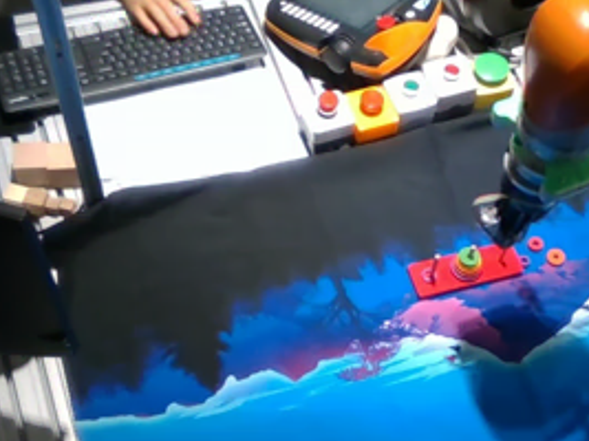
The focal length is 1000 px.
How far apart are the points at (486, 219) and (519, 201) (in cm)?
5.7
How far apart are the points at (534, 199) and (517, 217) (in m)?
0.067
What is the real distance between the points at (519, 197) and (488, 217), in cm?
5.9
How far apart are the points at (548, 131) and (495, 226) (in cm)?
21.4
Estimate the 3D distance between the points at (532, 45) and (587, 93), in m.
0.079
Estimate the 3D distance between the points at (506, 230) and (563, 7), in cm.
38.9
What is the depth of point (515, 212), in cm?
128.9
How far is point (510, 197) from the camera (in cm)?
125.7
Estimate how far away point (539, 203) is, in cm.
124.2
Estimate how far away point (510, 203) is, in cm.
126.5
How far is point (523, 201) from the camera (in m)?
1.244
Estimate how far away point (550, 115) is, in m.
1.069
